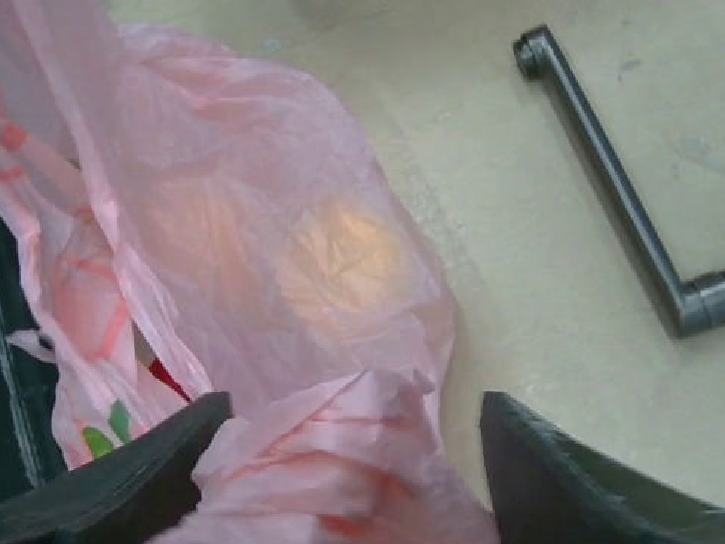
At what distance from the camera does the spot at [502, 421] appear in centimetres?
12.7 centimeters.
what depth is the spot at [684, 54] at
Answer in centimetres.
37.3 centimeters.
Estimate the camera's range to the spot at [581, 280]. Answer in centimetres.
35.3 centimeters.
